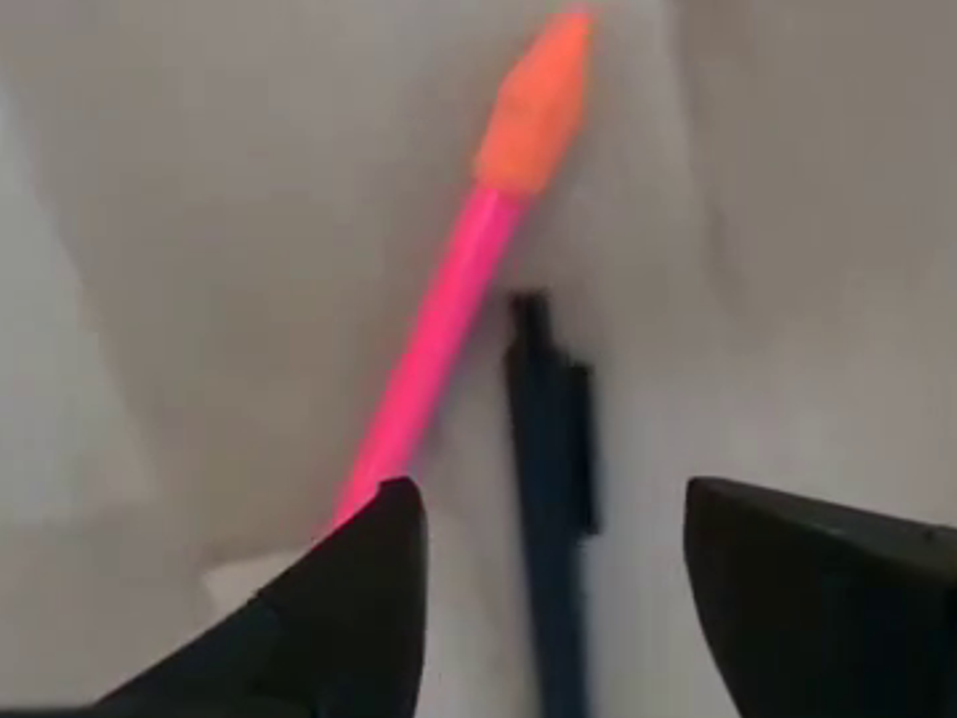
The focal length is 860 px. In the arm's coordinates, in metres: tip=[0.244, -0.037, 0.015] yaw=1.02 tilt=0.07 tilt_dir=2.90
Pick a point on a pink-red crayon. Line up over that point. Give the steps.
Pink-red crayon: at (442, 331)
Where the gripper would land: (553, 451)
Error right in the picture: about -0.016 m
Error up in the picture: about 0.020 m
Picture right, in the arm's axes = (cos(yaw), sin(yaw)) = (cos(1.02), sin(1.02)) = (0.523, 0.852)
Picture up, in the arm's axes = (-sin(yaw), cos(yaw)) = (-0.852, 0.523)
Move = error right * picture right + error up * picture up = -0.016 * (0.523, 0.852) + 0.020 * (-0.852, 0.523) = (-0.025, -0.003) m
New position = tip + move = (0.244, -0.037) + (-0.025, -0.003) = (0.219, -0.040) m
Length of the move = sqrt((-0.025)^2 + (-0.003)^2) = 0.025 m
Lined up before the move (within 0.02 m)? 0.025 >= 0.02, so no
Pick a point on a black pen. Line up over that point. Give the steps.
Black pen: at (554, 533)
Where the gripper would land: (553, 451)
Error right in the picture: about 0.001 m
Error up in the picture: about -0.015 m
Picture right, in the arm's axes = (cos(yaw), sin(yaw)) = (cos(1.02), sin(1.02)) = (0.523, 0.852)
Picture up, in the arm's axes = (-sin(yaw), cos(yaw)) = (-0.852, 0.523)
Move = error right * picture right + error up * picture up = 0.001 * (0.523, 0.852) + (-0.015) * (-0.852, 0.523) = (0.013, -0.007) m
New position = tip + move = (0.244, -0.037) + (0.013, -0.007) = (0.257, -0.044) m
Length of the move = sqrt(0.013^2 + (-0.007)^2) = 0.015 m
Lined up before the move (within 0.02 m)? 0.015 < 0.02, so yes
